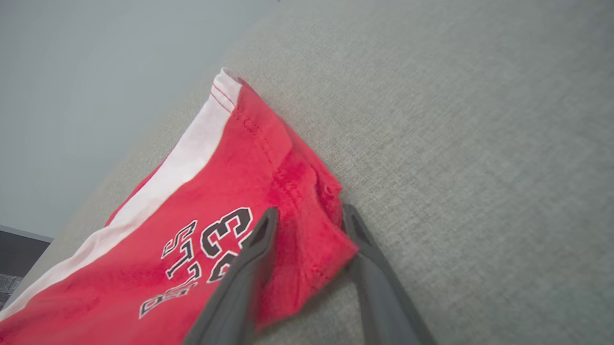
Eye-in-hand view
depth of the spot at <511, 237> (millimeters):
70
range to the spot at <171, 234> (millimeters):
138
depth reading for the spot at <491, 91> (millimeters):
89
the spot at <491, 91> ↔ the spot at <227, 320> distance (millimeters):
120
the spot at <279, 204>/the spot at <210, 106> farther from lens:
spot at <210, 106>
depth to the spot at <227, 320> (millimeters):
62
